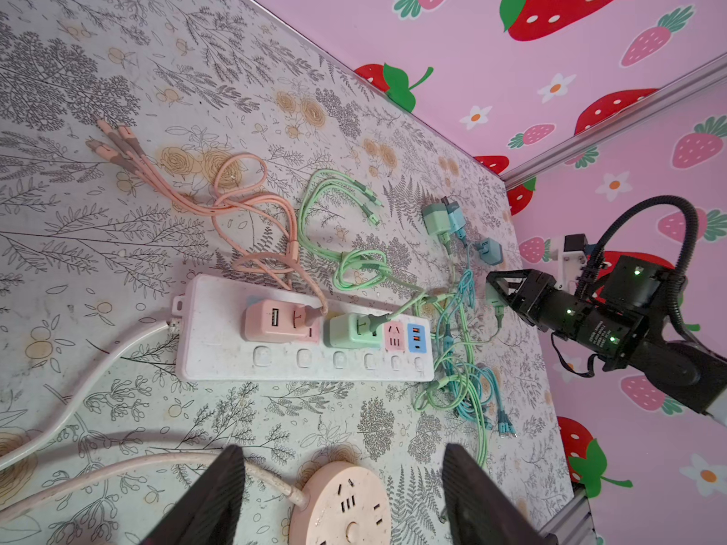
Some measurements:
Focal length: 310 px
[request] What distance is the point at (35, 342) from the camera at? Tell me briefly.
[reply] Around 18.6 centimetres.
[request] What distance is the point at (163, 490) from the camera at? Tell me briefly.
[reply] Around 20.9 centimetres.
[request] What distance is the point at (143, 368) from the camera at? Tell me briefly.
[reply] Around 22.1 centimetres.
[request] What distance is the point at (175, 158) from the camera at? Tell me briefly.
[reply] Around 28.1 centimetres.
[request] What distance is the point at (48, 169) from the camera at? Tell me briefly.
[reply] Around 21.6 centimetres.
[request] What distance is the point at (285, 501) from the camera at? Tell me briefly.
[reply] Around 26.5 centimetres.
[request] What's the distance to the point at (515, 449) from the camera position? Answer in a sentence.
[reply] It's about 54.7 centimetres away.
